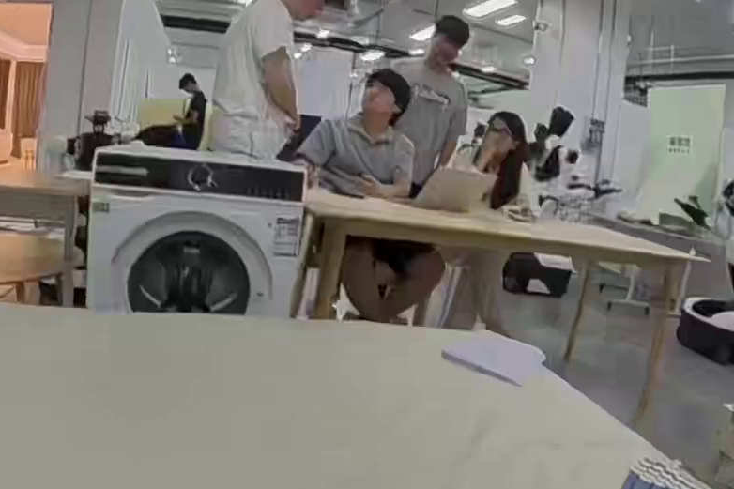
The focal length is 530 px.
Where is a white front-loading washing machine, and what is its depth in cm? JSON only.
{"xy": [193, 233], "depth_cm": 142.8}
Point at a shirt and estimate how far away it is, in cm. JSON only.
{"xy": [337, 147], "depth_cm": 230.0}
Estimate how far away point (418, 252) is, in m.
2.254
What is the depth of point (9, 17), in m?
5.389
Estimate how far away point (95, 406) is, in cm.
60.9
